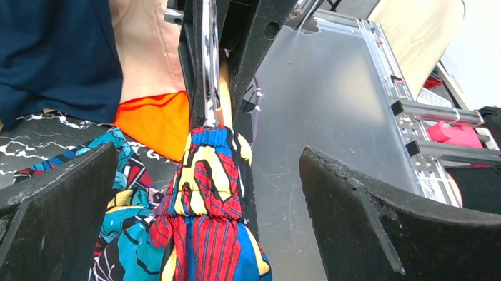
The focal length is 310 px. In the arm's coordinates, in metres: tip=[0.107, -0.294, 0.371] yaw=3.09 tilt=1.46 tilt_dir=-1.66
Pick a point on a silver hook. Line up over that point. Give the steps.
Silver hook: pixel (210, 59)
Going straight down, the gripper lands at: (205, 149)
Error right in the picture: about -0.002 m
Error up in the picture: about 0.042 m
Picture right, in the arm's axes = (cos(yaw), sin(yaw)) = (cos(3.09), sin(3.09)) = (-0.999, 0.052)
Picture up, in the arm's axes = (-sin(yaw), cos(yaw)) = (-0.052, -0.999)
Move = error right * picture right + error up * picture up = -0.002 * (-0.999, 0.052) + 0.042 * (-0.052, -0.999) = (0.000, -0.042) m
Goal = tip + move = (0.107, -0.294) + (0.000, -0.042) = (0.107, -0.336) m
Distance to move = sqrt(0.000^2 + (-0.042)^2) = 0.042 m
Lined up before moving (within 0.02 m)? 0.042 >= 0.02, so no
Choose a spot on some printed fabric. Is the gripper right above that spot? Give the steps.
Printed fabric: pixel (176, 237)
Going straight down, the gripper lands at: (205, 149)
Error right in the picture: about -0.012 m
Error up in the picture: about -0.042 m
Picture right, in the arm's axes = (cos(yaw), sin(yaw)) = (cos(3.09), sin(3.09)) = (-0.999, 0.052)
Picture up, in the arm's axes = (-sin(yaw), cos(yaw)) = (-0.052, -0.999)
Move = error right * picture right + error up * picture up = -0.012 * (-0.999, 0.052) + (-0.042) * (-0.052, -0.999) = (0.014, 0.041) m
Goal = tip + move = (0.107, -0.294) + (0.014, 0.041) = (0.121, -0.253) m
Distance to move = sqrt(0.014^2 + 0.041^2) = 0.043 m
Lined up (within 0.02 m)? 0.043 >= 0.02, so no
